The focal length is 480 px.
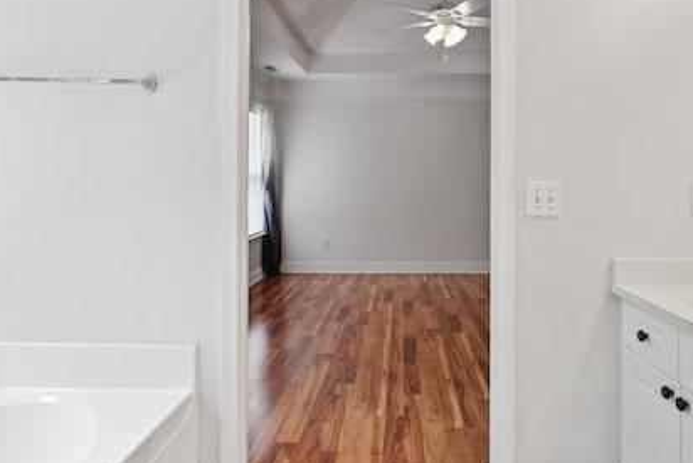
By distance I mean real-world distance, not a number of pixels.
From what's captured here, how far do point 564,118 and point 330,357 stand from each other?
2.35 metres

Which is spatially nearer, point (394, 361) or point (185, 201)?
point (185, 201)

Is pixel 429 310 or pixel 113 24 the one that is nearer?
pixel 113 24

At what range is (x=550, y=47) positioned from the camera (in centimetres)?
157

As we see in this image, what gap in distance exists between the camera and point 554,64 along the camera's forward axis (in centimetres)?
157

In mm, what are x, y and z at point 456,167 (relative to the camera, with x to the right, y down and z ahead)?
(1461, -851, 6165)

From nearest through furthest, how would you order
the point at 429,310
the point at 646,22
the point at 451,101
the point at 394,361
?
the point at 646,22, the point at 394,361, the point at 429,310, the point at 451,101

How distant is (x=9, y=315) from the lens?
6.16ft

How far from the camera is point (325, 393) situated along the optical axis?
283 centimetres

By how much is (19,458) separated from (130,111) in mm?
1162

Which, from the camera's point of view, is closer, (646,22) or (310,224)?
(646,22)

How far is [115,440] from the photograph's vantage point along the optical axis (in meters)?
1.51

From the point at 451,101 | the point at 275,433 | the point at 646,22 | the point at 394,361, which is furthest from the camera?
the point at 451,101

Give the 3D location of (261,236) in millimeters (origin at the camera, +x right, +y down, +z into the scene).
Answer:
(-1009, 35, 6094)

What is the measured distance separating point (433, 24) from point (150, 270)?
286 centimetres

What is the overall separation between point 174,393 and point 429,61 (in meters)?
4.71

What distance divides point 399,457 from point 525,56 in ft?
5.56

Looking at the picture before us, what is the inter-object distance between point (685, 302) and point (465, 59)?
15.4 ft

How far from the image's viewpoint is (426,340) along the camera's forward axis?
368 cm

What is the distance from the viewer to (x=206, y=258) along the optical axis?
1.78 meters

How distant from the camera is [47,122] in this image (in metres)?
1.79

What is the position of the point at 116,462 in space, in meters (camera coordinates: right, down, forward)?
(-0.58, 0.58, 1.37)

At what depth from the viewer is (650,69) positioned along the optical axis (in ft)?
5.03
